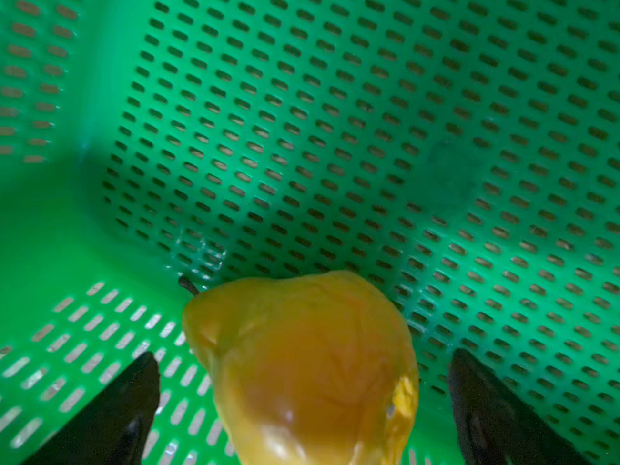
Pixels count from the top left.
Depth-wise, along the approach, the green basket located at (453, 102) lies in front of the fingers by 0.062 m.
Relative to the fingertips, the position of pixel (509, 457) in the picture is lower.
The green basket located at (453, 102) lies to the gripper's right.
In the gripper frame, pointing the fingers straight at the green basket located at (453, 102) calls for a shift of 0.056 m right and 0.059 m up.
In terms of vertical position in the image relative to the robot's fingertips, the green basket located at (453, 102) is further up.
